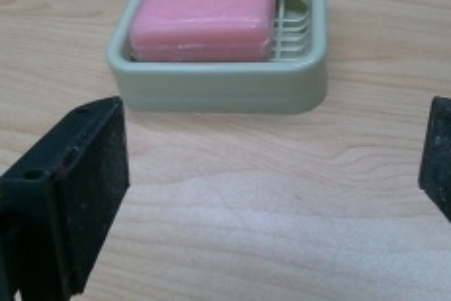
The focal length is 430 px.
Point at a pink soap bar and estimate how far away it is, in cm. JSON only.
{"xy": [202, 22], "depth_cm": 22.5}
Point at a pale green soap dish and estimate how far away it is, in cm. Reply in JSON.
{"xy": [278, 86], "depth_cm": 21.9}
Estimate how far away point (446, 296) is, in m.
0.17
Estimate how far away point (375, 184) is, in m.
0.20
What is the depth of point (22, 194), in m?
0.07
